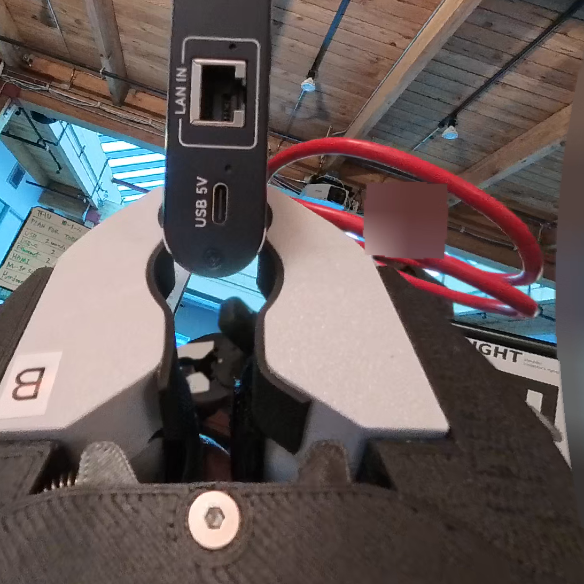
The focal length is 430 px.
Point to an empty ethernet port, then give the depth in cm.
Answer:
[218, 93], 8.9 cm

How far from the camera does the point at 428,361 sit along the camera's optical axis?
80 millimetres

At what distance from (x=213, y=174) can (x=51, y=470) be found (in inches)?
2.46

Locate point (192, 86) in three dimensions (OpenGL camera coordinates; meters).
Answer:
(-0.022, 0.046, -0.087)

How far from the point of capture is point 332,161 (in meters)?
4.35

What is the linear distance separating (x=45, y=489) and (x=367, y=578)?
4.1 cm

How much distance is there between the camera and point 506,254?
16.486 ft

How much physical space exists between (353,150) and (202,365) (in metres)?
0.40

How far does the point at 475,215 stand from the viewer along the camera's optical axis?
5004 mm

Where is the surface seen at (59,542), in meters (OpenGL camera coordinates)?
(-0.026, -0.027, -0.049)

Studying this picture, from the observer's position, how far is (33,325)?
0.07 meters

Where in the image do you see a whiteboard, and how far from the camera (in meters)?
(38, 247), 1.432 meters

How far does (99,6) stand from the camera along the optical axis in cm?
295.3

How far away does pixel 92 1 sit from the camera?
9.239ft

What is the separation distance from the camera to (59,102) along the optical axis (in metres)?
4.15

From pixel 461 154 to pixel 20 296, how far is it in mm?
4660

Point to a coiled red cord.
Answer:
[490,202]
